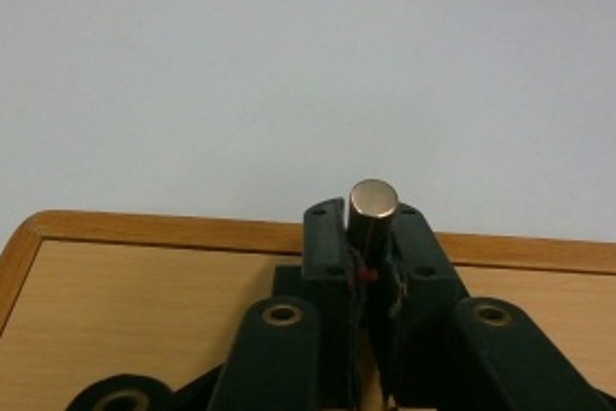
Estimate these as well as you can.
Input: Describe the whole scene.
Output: A dark gripper reaches over a light wooden surface with a darker wood border and a rounded corner. A shiny metal piece is held between its jaws. Beyond the wood is a plain, pale grey-white area.
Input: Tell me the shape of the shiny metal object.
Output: It is a cylinder with a flat, round top.
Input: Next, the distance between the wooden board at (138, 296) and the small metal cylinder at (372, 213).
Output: 2.1 inches
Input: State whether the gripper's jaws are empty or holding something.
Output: Holding something.
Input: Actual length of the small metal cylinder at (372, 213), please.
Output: 0.6 inches
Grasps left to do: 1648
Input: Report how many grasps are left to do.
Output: There are 1648 grasps left to do.
